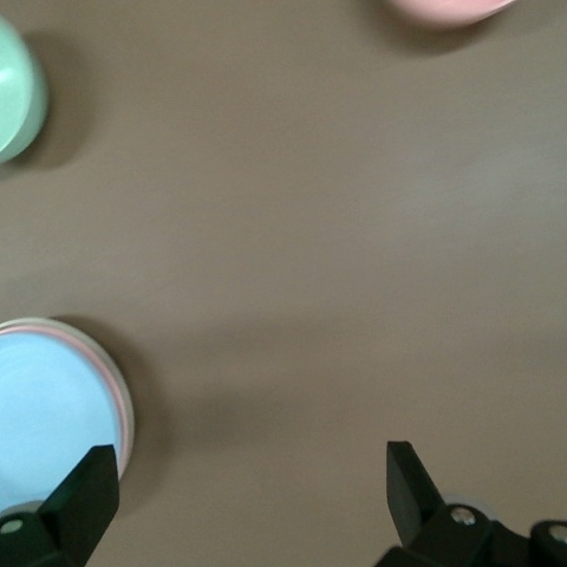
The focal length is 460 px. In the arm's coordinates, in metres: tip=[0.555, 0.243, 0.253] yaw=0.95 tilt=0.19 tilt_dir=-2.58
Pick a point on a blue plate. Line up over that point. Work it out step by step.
Blue plate: at (15, 412)
Where the gripper would land: (318, 336)
Gap right in the picture ≈ -0.282 m
Gap up in the picture ≈ -0.069 m
Picture right, in the arm's axes = (cos(yaw), sin(yaw)) = (cos(0.95), sin(0.95)) = (0.582, 0.813)
Picture up, in the arm's axes = (-sin(yaw), cos(yaw)) = (-0.813, 0.582)
Move = gap right * picture right + gap up * picture up = -0.282 * (0.582, 0.813) + (-0.069) * (-0.813, 0.582) = (-0.108, -0.269) m
Target = tip + move = (0.555, 0.243) + (-0.108, -0.269) = (0.447, -0.026) m
Length of the move = sqrt((-0.108)^2 + (-0.269)^2) = 0.290 m
Lined up to begin with (within 0.02 m)? 0.290 >= 0.02, so no
